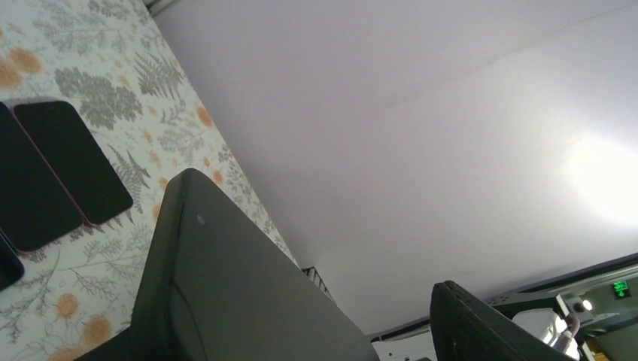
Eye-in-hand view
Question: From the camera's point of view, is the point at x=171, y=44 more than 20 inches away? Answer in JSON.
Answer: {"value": true}

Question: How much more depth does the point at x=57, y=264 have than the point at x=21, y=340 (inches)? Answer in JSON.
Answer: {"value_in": 1.8}

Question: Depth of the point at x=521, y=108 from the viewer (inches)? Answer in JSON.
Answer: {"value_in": 27.6}

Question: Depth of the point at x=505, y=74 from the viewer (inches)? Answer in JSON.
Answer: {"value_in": 26.8}

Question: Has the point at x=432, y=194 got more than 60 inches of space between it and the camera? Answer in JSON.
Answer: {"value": false}

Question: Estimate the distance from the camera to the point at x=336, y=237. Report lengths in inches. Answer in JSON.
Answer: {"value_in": 33.6}

